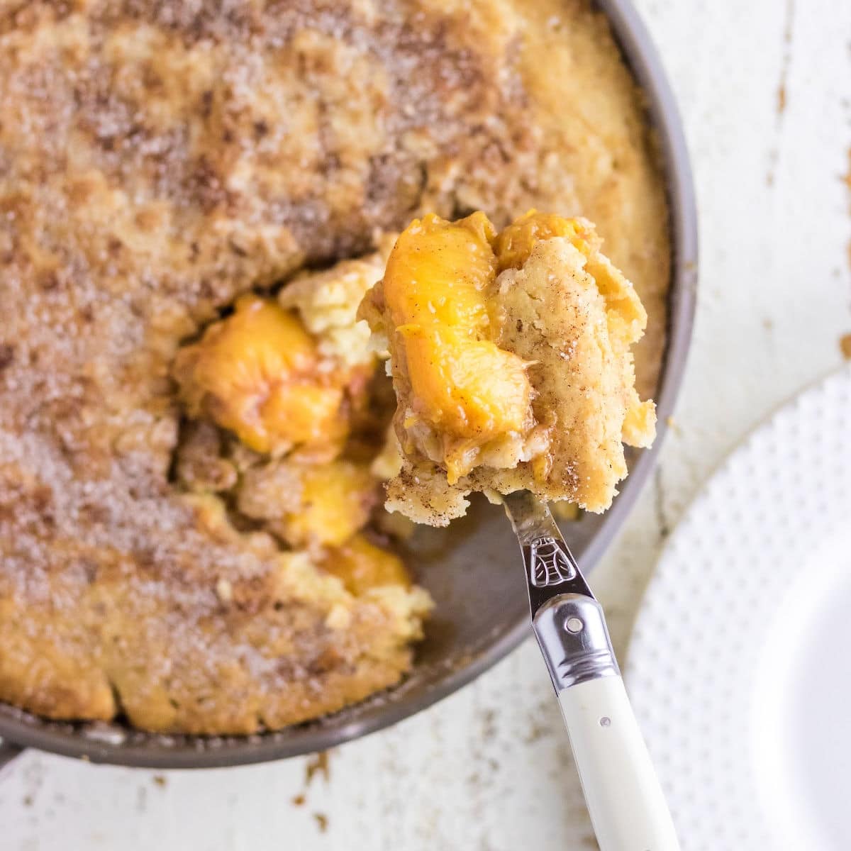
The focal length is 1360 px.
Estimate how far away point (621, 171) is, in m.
0.403
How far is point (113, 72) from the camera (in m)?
0.404
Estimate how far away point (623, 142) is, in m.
0.403
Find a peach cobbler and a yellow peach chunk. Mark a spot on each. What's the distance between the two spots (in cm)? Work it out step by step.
Peach cobbler: at (507, 363), depth ≈ 30.3 cm
Yellow peach chunk: at (452, 328), depth ≈ 30.3 cm
Offset across the image ≈ 1.4 cm
Depth offset = 30.3 − 30.3 = 0.0 cm
Distance = √(offset across the image² + depth offset²) = √(1.4² + 0.0²) = 1.4 cm
